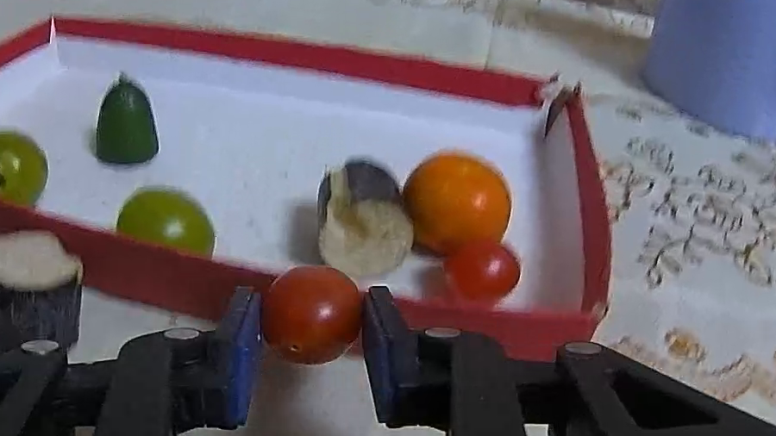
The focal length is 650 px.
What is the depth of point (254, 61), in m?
0.36
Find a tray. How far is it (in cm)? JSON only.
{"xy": [253, 114], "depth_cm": 34.3}
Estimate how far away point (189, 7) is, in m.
0.52
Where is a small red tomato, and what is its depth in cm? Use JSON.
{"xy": [482, 269], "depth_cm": 21.2}
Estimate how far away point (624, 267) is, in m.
0.25
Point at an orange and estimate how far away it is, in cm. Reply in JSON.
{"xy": [458, 202], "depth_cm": 23.4}
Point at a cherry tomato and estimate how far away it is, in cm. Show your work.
Position in the image: (309, 320)
Edges: (311, 266), (311, 364)
Span in pixels = 364 − 266 = 98 px
Real span ≈ 2.2 cm
Distance from the camera = focal length × real span ÷ span in pixels = 650 × 2.2 ÷ 98 = 14.6 cm
